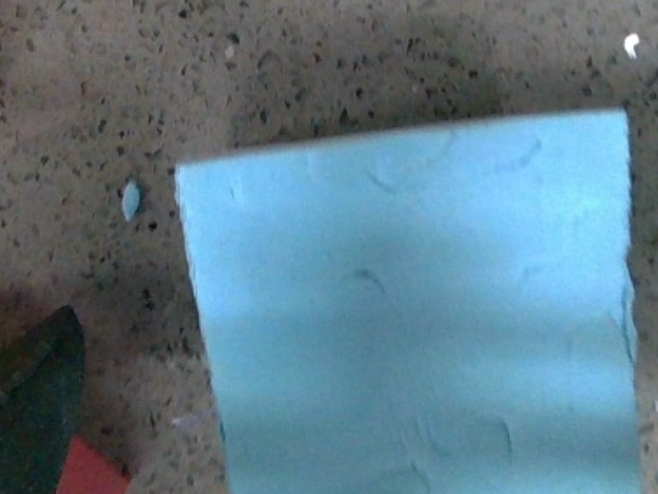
depth at pixel 292,56 (inches):
5.8
3D distance between pixel 292,56 and pixel 599,138 (inches):
2.9
deeper of pixel 599,138 and pixel 301,56:
pixel 301,56
d(pixel 301,56, pixel 178,395) (inches):
3.1
distant one of pixel 473,475, pixel 423,28:
pixel 423,28
pixel 178,395 range from camera (inches):
6.1
